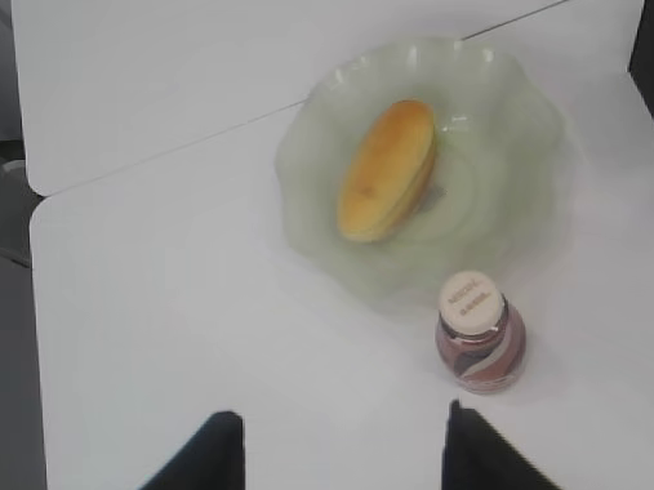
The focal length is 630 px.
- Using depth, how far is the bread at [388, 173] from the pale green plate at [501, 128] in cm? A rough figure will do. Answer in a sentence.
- Measured point to point, the bread at [388, 173] and the pale green plate at [501, 128] are 10 centimetres apart.
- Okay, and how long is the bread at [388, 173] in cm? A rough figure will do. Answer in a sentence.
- The real-world length of the bread at [388, 173] comes to approximately 12 centimetres.
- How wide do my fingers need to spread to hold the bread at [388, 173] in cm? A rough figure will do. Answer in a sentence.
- Edge to edge, the bread at [388, 173] spans 6 centimetres.
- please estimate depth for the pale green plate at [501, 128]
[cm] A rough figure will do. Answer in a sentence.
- The pale green plate at [501, 128] lies at roughly 50 centimetres from the camera.
